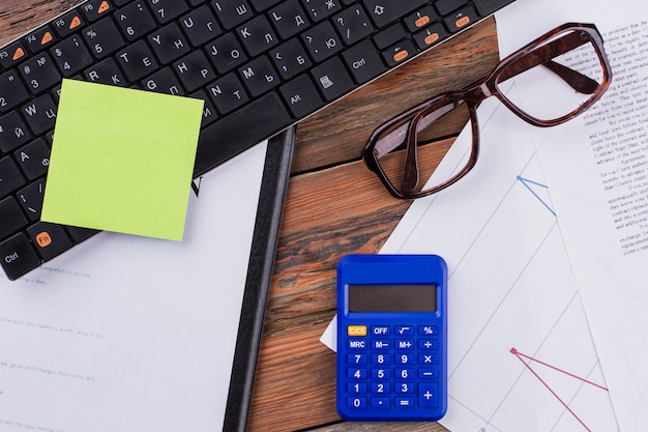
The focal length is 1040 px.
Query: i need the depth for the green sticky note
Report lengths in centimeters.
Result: 54.2
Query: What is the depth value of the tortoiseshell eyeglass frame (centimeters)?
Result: 55.7
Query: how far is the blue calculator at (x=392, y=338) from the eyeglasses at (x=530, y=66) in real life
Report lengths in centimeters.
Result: 16.4
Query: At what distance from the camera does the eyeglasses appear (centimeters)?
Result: 56.3
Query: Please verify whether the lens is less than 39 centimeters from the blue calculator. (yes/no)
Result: No.
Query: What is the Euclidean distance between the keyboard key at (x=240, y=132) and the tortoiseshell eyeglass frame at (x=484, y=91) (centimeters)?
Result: 13.3
